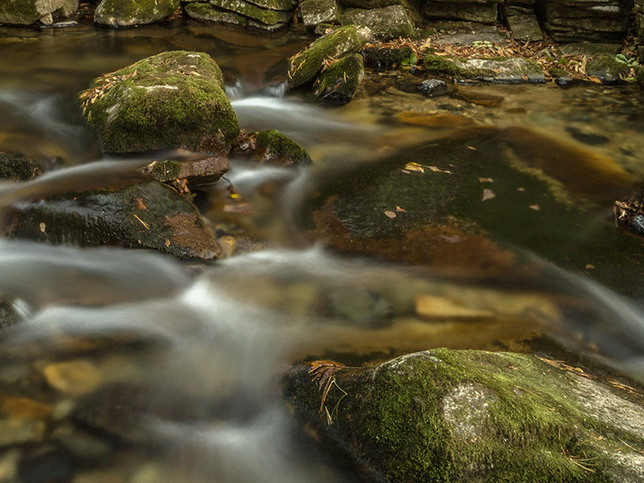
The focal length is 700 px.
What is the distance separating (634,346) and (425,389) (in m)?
2.30

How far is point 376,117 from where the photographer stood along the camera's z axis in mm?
8962

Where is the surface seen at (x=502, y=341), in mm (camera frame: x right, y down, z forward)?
(1225, 687, 5289)

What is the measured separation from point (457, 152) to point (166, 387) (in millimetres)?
4611

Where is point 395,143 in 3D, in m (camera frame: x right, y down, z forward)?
(0.79, -1.17, 8.31)

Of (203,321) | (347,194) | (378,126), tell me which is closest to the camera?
(203,321)

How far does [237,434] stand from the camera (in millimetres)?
4541

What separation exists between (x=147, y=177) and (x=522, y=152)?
423 centimetres

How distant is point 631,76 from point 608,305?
548 cm

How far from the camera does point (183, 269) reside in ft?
19.5

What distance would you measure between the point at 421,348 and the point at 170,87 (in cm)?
405

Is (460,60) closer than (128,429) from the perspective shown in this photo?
No

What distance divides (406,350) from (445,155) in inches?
135

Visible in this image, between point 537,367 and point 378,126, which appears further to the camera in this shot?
point 378,126

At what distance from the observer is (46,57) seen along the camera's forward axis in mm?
9892

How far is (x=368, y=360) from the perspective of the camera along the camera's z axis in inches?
199

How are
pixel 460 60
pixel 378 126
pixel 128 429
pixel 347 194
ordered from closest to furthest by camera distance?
pixel 128 429
pixel 347 194
pixel 378 126
pixel 460 60

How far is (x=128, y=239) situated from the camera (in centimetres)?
597

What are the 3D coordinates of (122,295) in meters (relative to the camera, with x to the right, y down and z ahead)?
(-1.67, 0.43, 5.60)

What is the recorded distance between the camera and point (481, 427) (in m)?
3.82

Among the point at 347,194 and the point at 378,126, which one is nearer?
the point at 347,194

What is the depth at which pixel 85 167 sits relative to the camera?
23.5 ft

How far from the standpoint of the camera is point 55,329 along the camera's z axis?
5111 millimetres
